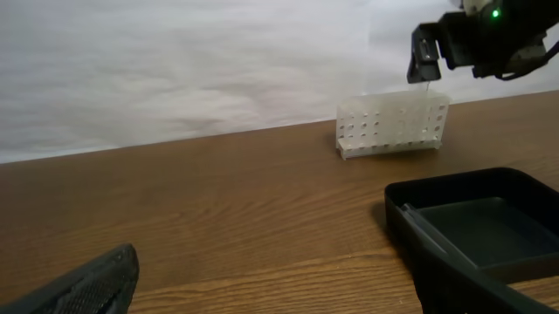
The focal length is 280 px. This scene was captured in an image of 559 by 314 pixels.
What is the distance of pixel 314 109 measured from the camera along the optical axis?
640mm

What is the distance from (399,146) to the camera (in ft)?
1.624

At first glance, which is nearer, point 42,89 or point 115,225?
point 115,225

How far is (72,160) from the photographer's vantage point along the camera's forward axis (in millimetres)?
579

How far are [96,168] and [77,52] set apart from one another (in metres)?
0.218

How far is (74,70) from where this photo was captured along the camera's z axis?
53.0 cm

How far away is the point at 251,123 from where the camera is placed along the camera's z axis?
0.636 meters

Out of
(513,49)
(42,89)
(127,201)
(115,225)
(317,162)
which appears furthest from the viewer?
(42,89)

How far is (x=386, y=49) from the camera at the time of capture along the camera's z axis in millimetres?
601

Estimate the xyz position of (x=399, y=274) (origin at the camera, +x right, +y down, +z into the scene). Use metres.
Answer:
(0.130, 0.120, 0.288)

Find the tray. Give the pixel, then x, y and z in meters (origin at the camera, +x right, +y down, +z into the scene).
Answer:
[476,221], at (0.248, 0.078, 0.342)

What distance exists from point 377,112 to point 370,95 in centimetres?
5.2

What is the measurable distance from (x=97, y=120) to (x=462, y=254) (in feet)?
2.156

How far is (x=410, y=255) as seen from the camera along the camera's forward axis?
0.298 metres

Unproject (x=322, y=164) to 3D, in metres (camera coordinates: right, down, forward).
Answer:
(0.086, 0.011, 0.490)

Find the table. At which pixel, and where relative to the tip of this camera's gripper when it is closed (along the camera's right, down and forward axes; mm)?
[384,170], offset (181, -15, 362)

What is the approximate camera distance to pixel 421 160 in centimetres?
47.6

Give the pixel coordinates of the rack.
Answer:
(394, 126)

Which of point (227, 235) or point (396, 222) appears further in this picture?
point (227, 235)

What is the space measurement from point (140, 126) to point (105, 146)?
90mm
